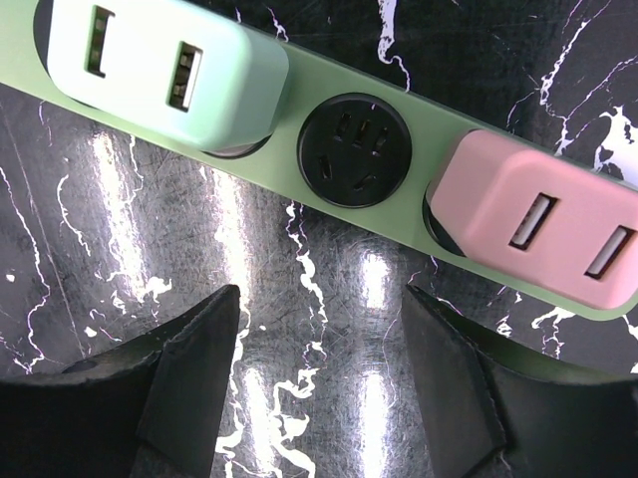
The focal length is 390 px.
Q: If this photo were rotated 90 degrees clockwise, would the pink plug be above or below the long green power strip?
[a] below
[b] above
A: [a]
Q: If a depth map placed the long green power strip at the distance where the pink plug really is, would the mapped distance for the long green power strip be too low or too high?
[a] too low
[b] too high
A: [a]
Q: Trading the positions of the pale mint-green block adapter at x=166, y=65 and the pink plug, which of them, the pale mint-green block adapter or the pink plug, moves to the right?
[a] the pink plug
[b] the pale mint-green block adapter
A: [b]
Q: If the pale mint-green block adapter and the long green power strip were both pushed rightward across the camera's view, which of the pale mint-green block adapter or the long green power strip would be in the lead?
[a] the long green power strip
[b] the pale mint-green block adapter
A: [a]
